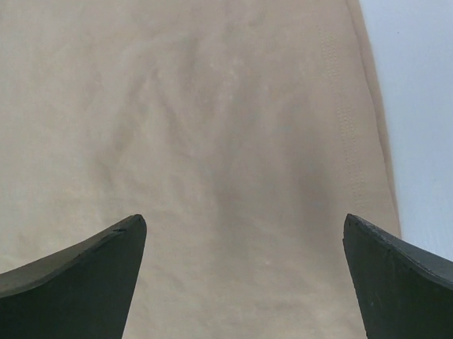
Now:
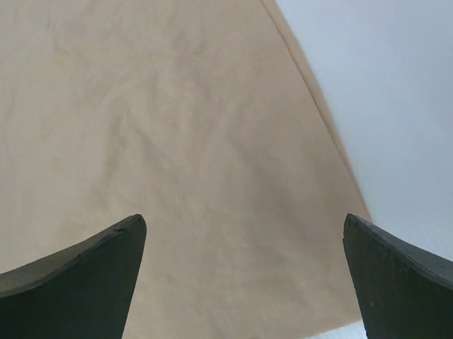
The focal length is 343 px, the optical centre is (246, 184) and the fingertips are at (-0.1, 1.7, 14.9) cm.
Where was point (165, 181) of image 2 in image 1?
[188, 171]
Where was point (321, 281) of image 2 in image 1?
[338, 314]
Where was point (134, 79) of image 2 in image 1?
[167, 34]
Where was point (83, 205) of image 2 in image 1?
[83, 178]
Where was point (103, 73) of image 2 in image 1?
[128, 15]
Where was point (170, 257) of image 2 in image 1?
[180, 258]
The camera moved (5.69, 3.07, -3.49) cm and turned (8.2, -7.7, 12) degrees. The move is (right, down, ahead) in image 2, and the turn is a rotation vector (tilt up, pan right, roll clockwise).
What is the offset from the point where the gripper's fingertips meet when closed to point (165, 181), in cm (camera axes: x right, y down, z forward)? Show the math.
Same point in image 1: (188, 171)
Lens distortion: small
Corrected for the turn = (188, 171) rotated by (-8.2, 7.7, -12) degrees = (238, 227)
Parallax in x = 238 - 165 = 73 px
Pixels from centre = 238 - 246 = -8 px
Depth = (focal length × move right - pixels from centre × move ahead) / parallax = (343 × 5.69 - (-8) × (-3.49)) / 73 = (1951.67 - 27.92) / 73 = 1923.75 / 73 = 26.4 cm
Right of the camera = (x - centre x) × depth / focal length = (165 - 246) × 26.4 / 343 = -6.2 cm
Down from the camera = (y - centre y) × depth / focal length = (181 - 184) × 26.4 / 343 = -0.2 cm
Offset = (right, down, depth) - fingertips = (-6.2, -0.2, 26.4) - (-0.1, 1.7, 14.9) = (-6.1, -1.9, 11.5) cm
Would closing now pinch that exact spot? no
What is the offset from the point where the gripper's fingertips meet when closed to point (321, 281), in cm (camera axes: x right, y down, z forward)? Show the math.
Same point in image 1: (338, 314)
Lens distortion: small
Corrected for the turn = (338, 314) rotated by (-8.2, 7.7, -12) degrees = (432, 352)
Parallax in x = 432 - 321 = 111 px
Pixels from centre = 432 - 246 = 186 px
Depth = (focal length × move right - pixels from centre × move ahead) / parallax = (343 × 5.69 - 186 × (-3.49)) / 111 = (1951.67 - (-649.14)) / 111 = 2600.81 / 111 = 23.4 cm
Right of the camera = (x - centre x) × depth / focal length = (321 - 246) × 23.4 / 343 = 5.1 cm
Down from the camera = (y - centre y) × depth / focal length = (281 - 184) × 23.4 / 343 = 6.6 cm
Offset = (right, down, depth) - fingertips = (5.1, 6.6, 23.4) - (-0.1, 1.7, 14.9) = (5.2, 4.9, 8.5) cm
Would closing now pinch that exact spot? no
